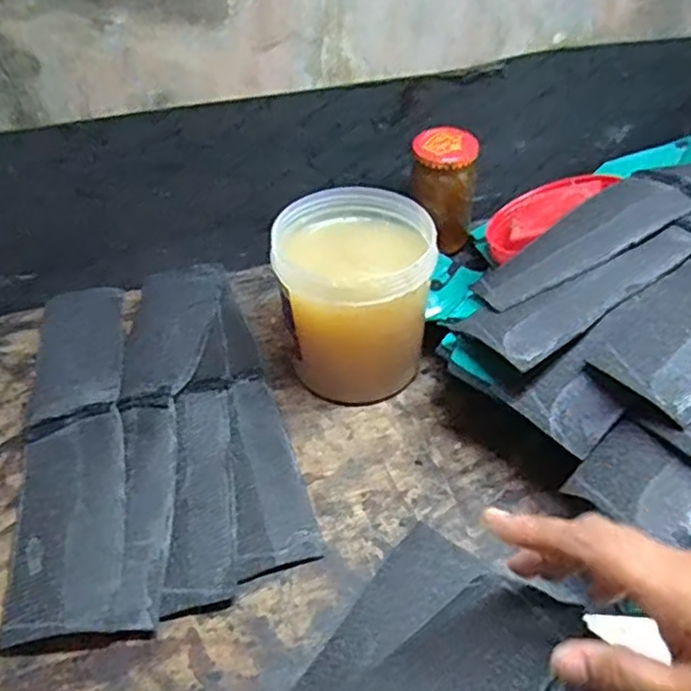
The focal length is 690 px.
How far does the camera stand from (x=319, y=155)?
675 mm

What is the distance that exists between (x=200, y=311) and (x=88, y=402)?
135mm

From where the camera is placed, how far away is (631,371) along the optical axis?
0.422 m

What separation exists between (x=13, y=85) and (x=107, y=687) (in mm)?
473

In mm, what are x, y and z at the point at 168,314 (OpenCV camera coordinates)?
(-161, -28, 624)

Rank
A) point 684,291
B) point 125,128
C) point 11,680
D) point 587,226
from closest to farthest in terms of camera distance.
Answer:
1. point 11,680
2. point 684,291
3. point 587,226
4. point 125,128

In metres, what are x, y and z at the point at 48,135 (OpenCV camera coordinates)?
(-0.263, -0.186, 0.608)

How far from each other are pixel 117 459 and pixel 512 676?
1.001ft

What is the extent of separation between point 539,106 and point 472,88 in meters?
0.089

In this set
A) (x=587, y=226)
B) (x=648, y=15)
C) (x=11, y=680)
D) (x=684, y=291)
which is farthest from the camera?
(x=648, y=15)

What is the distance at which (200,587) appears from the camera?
429mm

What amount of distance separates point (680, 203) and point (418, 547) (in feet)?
1.031

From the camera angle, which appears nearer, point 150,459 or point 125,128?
point 150,459

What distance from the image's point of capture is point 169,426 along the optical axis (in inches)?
19.96

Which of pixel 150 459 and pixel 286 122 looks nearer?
pixel 150 459

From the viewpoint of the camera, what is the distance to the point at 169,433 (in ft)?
1.657

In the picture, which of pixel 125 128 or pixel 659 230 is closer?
pixel 659 230

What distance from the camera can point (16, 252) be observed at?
66.2cm

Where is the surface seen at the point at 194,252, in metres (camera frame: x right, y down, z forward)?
(-0.157, -0.096, 0.714)

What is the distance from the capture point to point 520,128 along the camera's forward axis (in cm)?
72.1

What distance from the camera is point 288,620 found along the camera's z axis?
0.422m

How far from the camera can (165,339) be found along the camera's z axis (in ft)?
1.955

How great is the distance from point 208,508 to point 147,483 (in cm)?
4.8
